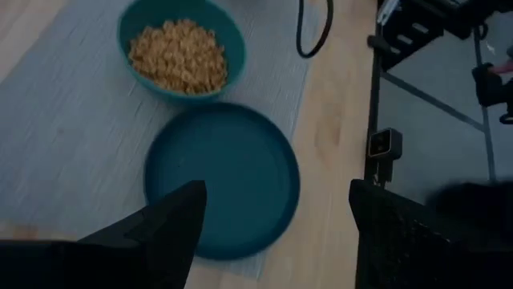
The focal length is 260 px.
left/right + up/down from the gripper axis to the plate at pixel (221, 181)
2.3 inches left, 4.1 inches down.
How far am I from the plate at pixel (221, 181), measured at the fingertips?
~9.5 inches.
